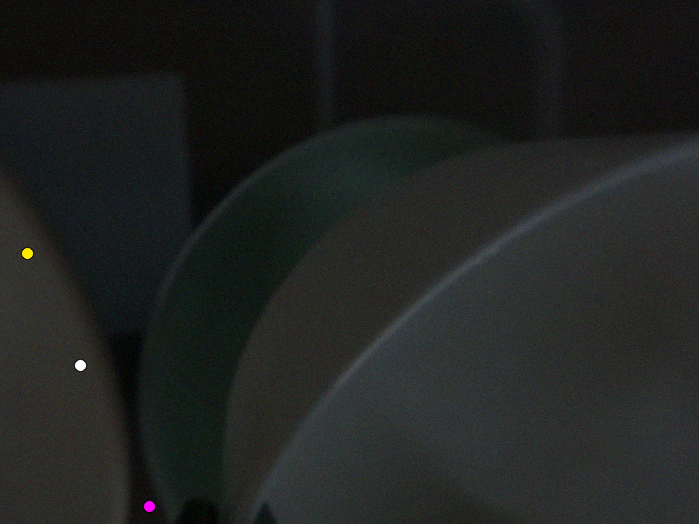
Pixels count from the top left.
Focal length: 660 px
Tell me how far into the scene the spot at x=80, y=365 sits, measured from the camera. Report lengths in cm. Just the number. 12.4
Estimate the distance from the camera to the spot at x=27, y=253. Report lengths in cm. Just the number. 11.5
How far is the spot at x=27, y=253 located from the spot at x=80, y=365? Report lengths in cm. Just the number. 2.5
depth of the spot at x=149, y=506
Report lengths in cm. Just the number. 19.6
